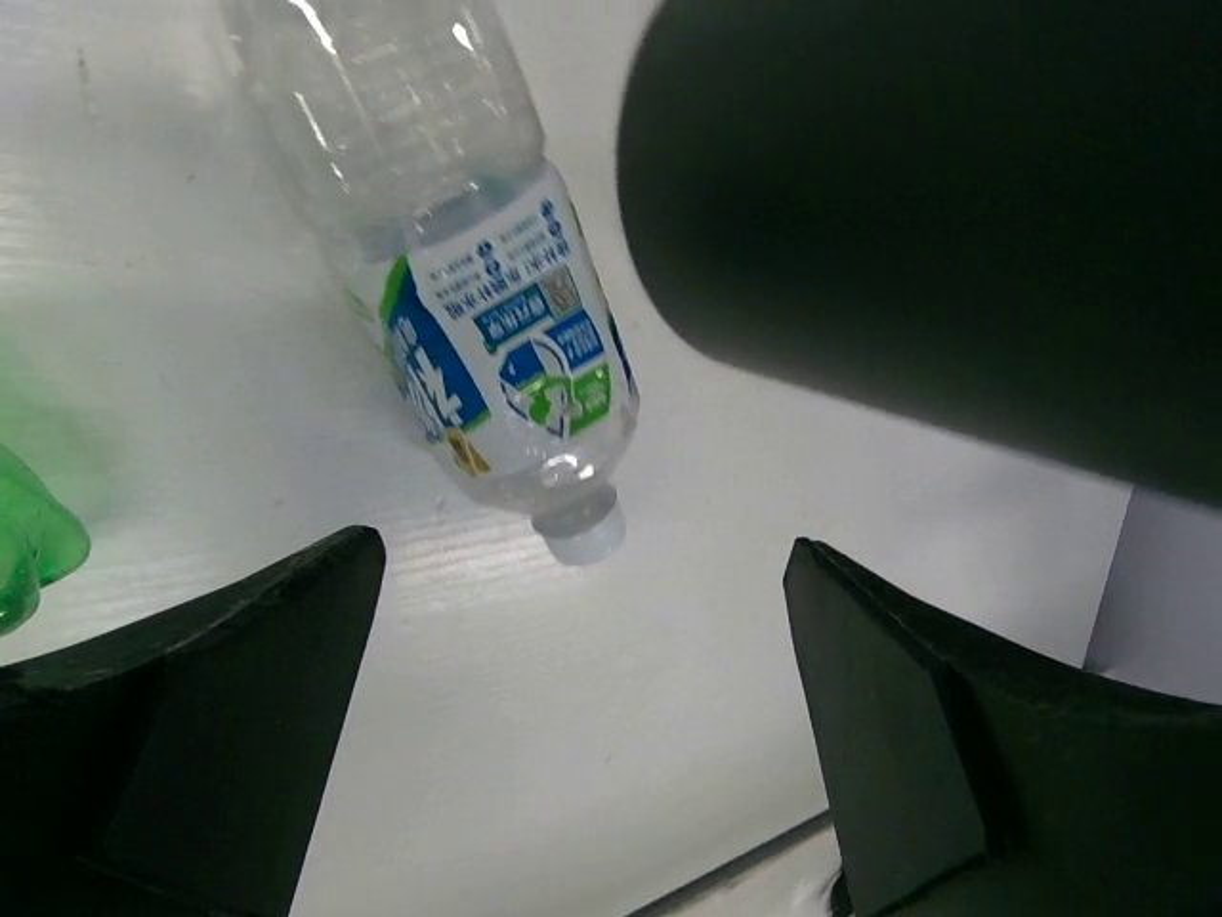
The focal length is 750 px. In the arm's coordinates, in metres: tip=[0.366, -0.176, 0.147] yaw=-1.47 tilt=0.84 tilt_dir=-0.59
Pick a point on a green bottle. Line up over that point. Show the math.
Green bottle: at (44, 539)
Going straight down, the gripper lands at: (366, 427)
Error right in the image ≈ -0.089 m
Error up in the image ≈ -0.008 m
Image right, in the arm's axes = (cos(yaw), sin(yaw)) = (cos(-1.47), sin(-1.47)) = (0.101, -0.995)
Image up, in the arm's axes = (-sin(yaw), cos(yaw)) = (0.995, 0.101)
Move = error right × image right + error up × image up = -0.089 × (0.101, -0.995) + (-0.008) × (0.995, 0.101) = (-0.017, 0.088) m
Goal = tip + move = (0.366, -0.176) + (-0.017, 0.088) = (0.349, -0.088) m
Length of the move = √((-0.017)² + 0.088²) = 0.090 m
Lined up to begin with (within 0.02 m)? 0.090 ≥ 0.02, so no
